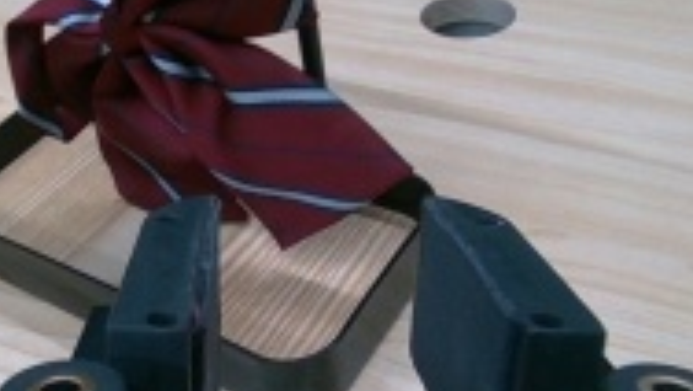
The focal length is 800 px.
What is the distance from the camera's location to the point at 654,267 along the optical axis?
29.7 cm

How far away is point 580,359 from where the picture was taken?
2.99 inches

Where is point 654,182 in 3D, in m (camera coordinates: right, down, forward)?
(0.119, -0.005, 0.331)

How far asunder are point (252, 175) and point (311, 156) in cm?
2.4

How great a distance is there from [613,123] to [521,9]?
0.110 m

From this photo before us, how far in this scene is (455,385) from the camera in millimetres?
91

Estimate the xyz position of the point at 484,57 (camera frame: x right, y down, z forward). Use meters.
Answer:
(0.067, -0.068, 0.412)

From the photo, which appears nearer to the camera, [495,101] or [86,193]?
[86,193]

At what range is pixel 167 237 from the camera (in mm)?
91

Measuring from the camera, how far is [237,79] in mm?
243

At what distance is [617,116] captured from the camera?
36.6cm

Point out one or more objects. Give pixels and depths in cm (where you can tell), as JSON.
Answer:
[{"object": "tray", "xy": [9, 245], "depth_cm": 28.5}, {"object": "bow tie", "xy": [200, 86]}]

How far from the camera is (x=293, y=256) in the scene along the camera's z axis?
299mm

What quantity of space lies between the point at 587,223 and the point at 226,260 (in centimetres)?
13.8

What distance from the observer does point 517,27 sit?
43.2 centimetres

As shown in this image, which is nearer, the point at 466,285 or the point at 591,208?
the point at 466,285

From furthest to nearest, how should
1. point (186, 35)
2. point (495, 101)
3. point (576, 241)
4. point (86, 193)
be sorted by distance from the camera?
point (495, 101), point (86, 193), point (576, 241), point (186, 35)

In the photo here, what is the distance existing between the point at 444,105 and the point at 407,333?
139 mm
